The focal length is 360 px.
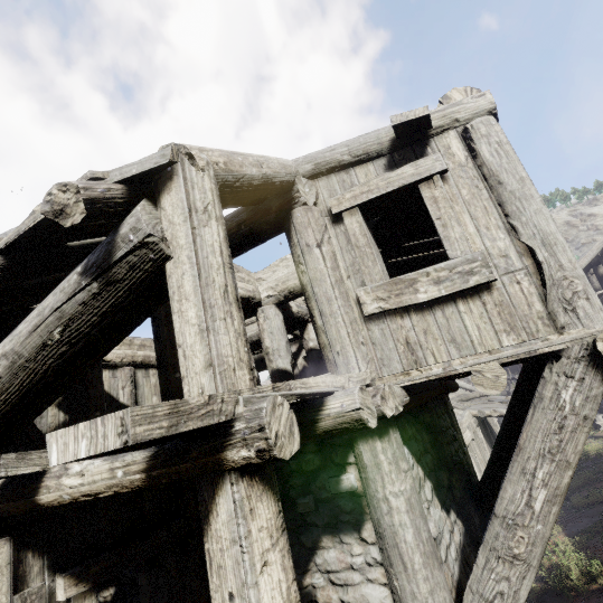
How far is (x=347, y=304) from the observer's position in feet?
13.2

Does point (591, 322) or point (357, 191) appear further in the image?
point (357, 191)

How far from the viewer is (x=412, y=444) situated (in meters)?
4.49

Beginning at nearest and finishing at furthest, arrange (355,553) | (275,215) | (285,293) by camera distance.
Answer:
1. (355,553)
2. (275,215)
3. (285,293)

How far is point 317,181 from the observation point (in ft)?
15.3

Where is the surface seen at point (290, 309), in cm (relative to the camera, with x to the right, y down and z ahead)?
(-26, 20, 853)

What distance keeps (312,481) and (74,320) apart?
2.83 m

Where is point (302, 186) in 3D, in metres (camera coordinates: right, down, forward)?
(0.02, -1.44, 4.57)

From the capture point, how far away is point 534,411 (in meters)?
3.12

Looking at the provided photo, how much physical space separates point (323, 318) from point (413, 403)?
1.39 m

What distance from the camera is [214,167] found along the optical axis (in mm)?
2578

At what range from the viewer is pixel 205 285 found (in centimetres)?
212

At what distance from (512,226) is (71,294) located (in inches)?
148

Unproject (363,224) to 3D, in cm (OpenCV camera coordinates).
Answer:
(72, -89, 418)

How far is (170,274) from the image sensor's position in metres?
2.21

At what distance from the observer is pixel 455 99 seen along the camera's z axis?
4.13m

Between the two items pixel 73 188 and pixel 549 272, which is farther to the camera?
pixel 549 272

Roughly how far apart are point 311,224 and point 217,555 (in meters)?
3.44

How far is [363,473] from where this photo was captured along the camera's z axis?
139 inches

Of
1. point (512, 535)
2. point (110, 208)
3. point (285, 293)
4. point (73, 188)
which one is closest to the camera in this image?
point (73, 188)

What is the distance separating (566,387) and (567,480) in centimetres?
77

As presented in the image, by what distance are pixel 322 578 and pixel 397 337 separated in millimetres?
2602

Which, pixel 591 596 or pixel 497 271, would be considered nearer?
pixel 497 271
